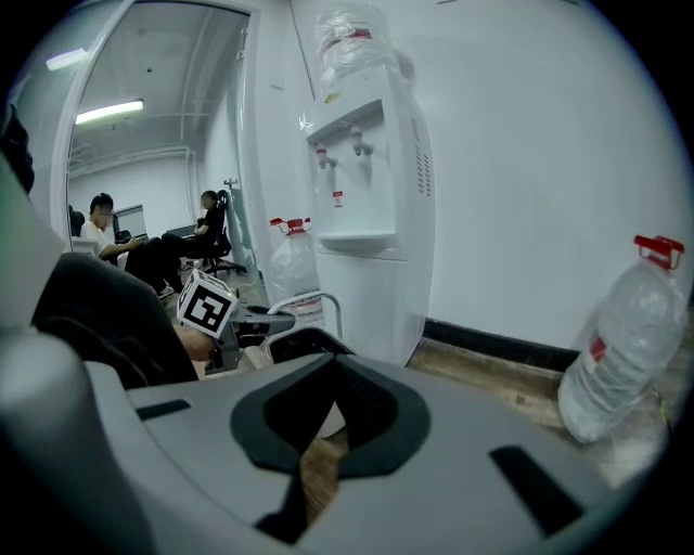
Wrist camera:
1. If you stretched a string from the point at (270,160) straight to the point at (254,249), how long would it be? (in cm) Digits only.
48.5
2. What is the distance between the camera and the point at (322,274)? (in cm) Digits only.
51.0
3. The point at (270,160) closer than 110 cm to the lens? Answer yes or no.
yes
